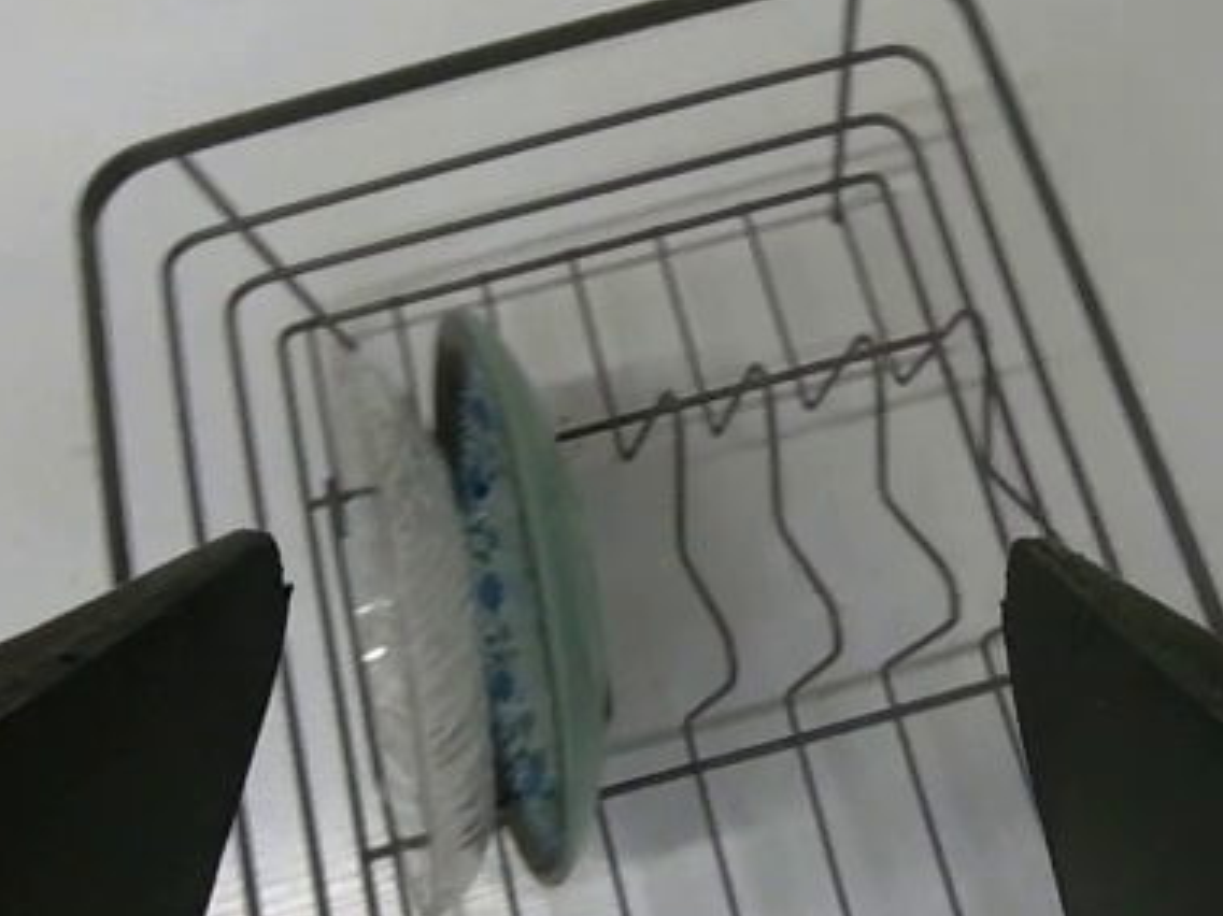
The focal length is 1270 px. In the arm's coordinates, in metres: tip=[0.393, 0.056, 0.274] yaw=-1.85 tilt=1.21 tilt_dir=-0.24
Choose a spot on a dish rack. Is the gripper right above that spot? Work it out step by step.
Dish rack: pixel (756, 217)
Where the gripper would land: (759, 741)
Gap right in the picture ≈ 0.001 m
Gap up in the picture ≈ 0.178 m
Picture right, in the arm's axes = (cos(yaw), sin(yaw)) = (cos(-1.85), sin(-1.85)) = (-0.276, -0.961)
Picture up, in the arm's axes = (-sin(yaw), cos(yaw)) = (0.961, -0.276)
Move = gap right × picture right + gap up × picture up = 0.001 × (-0.276, -0.961) + 0.178 × (0.961, -0.276) = (0.171, -0.050) m
Target = tip + move = (0.393, 0.056) + (0.171, -0.050) = (0.564, 0.006) m
Distance to move = √(0.171² + (-0.050)²) = 0.178 m
Lined up (within 0.02 m)? 0.178 ≥ 0.02, so no
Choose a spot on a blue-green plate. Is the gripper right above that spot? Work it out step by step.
Blue-green plate: pixel (517, 495)
Where the gripper would land: (759, 741)
Gap right in the picture ≈ -0.045 m
Gap up in the picture ≈ 0.042 m
Picture right, in the arm's axes = (cos(yaw), sin(yaw)) = (cos(-1.85), sin(-1.85)) = (-0.276, -0.961)
Picture up, in the arm's axes = (-sin(yaw), cos(yaw)) = (0.961, -0.276)
Move = gap right × picture right + gap up × picture up = -0.045 × (-0.276, -0.961) + 0.042 × (0.961, -0.276) = (0.053, 0.032) m
Target = tip + move = (0.393, 0.056) + (0.053, 0.032) = (0.446, 0.088) m
Distance to move = √(0.053² + 0.032²) = 0.062 m
Lined up (within 0.02 m)? 0.062 ≥ 0.02, so no
